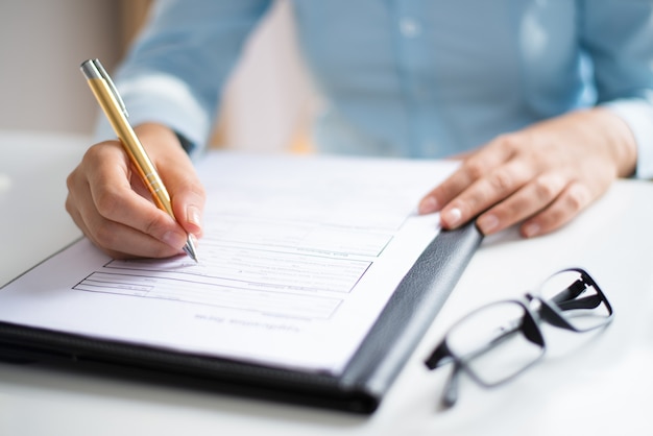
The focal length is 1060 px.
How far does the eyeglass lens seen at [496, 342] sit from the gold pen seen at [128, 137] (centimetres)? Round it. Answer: It comes to 26 centimetres.
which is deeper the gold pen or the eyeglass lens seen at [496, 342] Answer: Probably the gold pen.
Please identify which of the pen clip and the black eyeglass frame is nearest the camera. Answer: Looks like the black eyeglass frame.
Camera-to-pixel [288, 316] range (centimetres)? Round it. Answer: Roughly 56 centimetres from the viewpoint.
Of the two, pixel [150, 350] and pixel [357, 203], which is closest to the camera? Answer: I'd say pixel [150, 350].
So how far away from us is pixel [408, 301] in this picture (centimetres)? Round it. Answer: The depth is 58 centimetres.
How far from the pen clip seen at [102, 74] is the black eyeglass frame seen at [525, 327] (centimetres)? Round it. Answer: I get 29 centimetres.
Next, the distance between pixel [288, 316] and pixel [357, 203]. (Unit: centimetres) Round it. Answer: It comes to 18 centimetres.
